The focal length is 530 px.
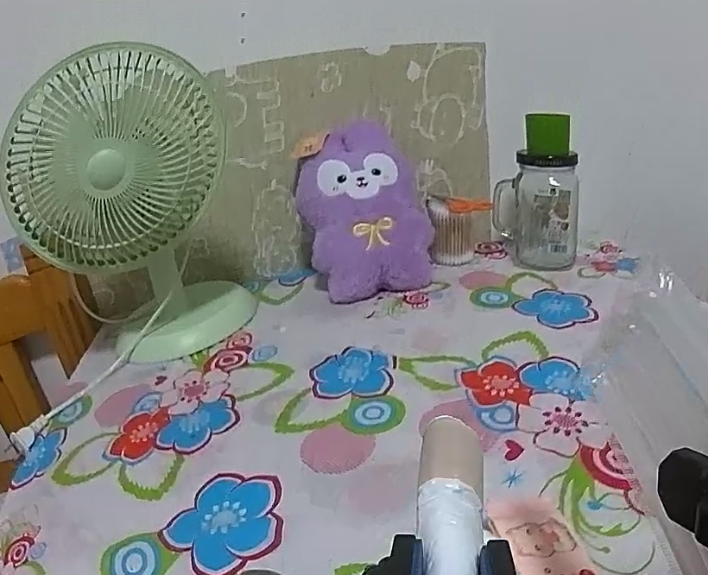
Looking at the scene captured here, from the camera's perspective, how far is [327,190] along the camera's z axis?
593 mm

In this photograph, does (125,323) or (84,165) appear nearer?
(84,165)

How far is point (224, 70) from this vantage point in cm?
61.5

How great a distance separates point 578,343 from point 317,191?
0.327m

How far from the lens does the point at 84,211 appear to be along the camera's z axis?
0.427 m

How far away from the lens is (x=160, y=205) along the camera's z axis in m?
0.455

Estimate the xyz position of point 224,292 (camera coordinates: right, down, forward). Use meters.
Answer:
(-0.152, 0.001, 0.618)

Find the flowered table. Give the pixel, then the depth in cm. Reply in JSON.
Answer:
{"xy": [231, 432], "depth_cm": 39.3}

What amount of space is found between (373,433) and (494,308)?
220 mm

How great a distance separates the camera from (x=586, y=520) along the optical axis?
0.842 ft

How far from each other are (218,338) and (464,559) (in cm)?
47.3

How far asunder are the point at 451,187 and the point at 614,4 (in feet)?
1.222

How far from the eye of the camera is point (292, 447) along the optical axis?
36.3 cm

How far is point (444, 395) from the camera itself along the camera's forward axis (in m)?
0.394

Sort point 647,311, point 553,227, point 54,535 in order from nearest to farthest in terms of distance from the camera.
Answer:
point 647,311
point 54,535
point 553,227

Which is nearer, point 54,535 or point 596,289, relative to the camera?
point 54,535

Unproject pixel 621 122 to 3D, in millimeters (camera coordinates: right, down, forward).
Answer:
(373, -264, 690)

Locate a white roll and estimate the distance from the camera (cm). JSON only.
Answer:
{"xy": [448, 527], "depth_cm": 11.7}

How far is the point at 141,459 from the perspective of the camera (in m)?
0.378
